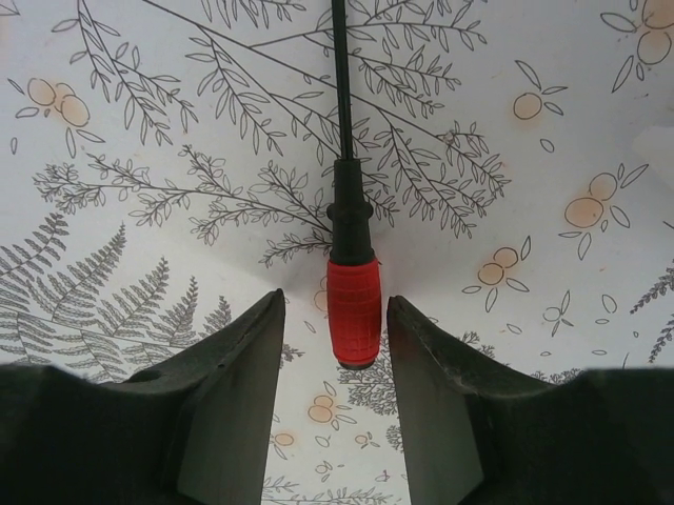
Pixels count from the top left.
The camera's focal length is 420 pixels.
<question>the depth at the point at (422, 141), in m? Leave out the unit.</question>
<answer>0.131</answer>
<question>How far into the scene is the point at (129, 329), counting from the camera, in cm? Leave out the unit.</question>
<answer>16.7</answer>
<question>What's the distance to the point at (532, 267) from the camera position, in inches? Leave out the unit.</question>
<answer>5.9</answer>
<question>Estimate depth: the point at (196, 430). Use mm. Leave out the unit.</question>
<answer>60</answer>
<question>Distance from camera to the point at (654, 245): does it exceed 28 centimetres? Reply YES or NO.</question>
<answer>NO.</answer>
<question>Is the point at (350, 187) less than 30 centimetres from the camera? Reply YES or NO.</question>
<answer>YES.</answer>
